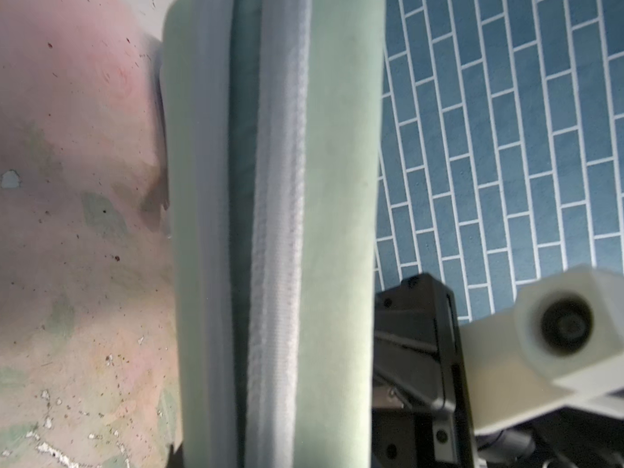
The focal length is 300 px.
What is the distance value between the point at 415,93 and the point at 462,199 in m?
0.222

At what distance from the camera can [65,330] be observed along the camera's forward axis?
172mm

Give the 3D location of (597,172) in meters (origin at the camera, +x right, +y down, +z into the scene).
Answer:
(0.495, -0.097, 0.615)

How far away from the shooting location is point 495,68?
0.634 meters

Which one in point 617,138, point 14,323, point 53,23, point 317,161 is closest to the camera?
point 317,161

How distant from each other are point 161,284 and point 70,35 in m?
0.197

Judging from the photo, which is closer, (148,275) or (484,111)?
(148,275)

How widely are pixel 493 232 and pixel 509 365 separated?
575 mm

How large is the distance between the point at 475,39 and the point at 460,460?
0.699 m

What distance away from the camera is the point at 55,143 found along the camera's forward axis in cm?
19.0

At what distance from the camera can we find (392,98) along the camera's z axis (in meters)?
0.671

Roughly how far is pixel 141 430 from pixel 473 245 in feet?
2.142

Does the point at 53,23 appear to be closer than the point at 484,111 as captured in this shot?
Yes

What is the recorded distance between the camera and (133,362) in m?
0.216

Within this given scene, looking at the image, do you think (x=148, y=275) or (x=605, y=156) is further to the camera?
(x=605, y=156)

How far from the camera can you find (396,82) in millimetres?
668

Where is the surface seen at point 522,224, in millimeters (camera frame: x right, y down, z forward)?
(397, -13, 643)

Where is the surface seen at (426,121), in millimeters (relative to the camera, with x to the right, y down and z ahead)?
(224, -209, 663)

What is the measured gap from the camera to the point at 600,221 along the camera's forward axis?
61.8cm

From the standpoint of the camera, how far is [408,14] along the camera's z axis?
2.149 ft

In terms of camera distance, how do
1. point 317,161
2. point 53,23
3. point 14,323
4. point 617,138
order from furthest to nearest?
1. point 617,138
2. point 53,23
3. point 14,323
4. point 317,161

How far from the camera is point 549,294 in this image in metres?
0.134

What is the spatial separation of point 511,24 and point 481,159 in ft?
0.724
